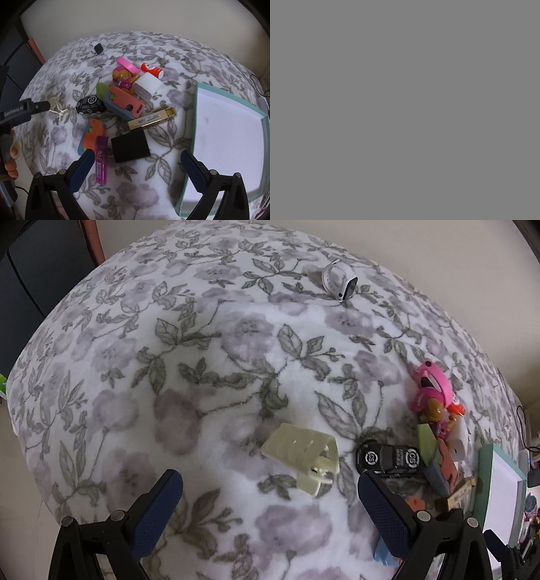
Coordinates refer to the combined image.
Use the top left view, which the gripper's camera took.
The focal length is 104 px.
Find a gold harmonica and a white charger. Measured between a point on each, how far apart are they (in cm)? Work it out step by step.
Gold harmonica: at (152, 118), depth ≈ 16.1 cm
White charger: at (146, 86), depth ≈ 17.6 cm
Difference across the image ≈ 5.7 cm
Depth difference = 17.6 - 16.1 = 1.5 cm
Total distance = √(difference across the image² + depth difference²) = √(5.7² + 1.5²) = 5.9 cm
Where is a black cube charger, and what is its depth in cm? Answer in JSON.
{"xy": [129, 145], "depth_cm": 14.1}
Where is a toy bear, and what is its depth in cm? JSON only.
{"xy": [123, 76], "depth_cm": 19.7}
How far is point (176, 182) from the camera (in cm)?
13.4
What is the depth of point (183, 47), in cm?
27.4
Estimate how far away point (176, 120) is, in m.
0.176
